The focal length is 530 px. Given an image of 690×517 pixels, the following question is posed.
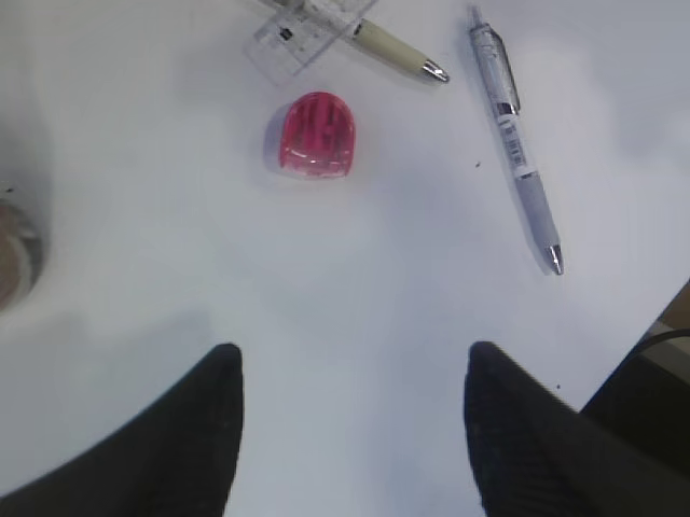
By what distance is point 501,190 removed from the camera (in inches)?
11.20

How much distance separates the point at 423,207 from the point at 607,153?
0.352ft

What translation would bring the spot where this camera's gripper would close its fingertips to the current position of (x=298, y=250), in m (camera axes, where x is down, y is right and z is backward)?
(-0.027, -0.027, -0.151)

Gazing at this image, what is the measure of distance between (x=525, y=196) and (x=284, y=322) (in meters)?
0.142

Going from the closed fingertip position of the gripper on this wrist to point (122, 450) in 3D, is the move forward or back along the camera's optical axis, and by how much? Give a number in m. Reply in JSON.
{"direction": "back", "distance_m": 0.044}

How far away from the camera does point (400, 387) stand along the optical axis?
0.273 metres

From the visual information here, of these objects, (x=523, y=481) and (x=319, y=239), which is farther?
(x=319, y=239)

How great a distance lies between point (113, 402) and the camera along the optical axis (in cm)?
25.9

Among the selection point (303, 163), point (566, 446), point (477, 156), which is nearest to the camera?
point (566, 446)

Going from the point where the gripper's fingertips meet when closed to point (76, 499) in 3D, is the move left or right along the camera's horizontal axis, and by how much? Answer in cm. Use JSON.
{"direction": "left", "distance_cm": 3.5}

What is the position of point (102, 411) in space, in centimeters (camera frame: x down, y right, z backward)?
(8.3, -11.7, -25.8)

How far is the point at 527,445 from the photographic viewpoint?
85 millimetres

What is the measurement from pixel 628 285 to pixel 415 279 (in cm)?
11.7

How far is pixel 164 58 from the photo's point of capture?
0.270 meters

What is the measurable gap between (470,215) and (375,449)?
130mm

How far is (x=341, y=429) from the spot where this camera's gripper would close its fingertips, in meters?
0.161

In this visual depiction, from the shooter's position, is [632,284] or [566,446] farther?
[632,284]

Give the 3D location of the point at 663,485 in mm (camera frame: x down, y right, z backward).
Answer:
(31, 40, -68)

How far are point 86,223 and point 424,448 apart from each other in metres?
0.203

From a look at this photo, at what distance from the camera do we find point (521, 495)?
89 millimetres

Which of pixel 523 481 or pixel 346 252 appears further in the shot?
pixel 346 252

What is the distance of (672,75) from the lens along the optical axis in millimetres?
300

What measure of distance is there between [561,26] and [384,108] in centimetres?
10.9

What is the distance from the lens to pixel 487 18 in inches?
11.36

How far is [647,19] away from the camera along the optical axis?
300mm

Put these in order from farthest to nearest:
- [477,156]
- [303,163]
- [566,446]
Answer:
[477,156], [303,163], [566,446]

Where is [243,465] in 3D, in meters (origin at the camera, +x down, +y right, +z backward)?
(0.111, -0.051, -0.263)
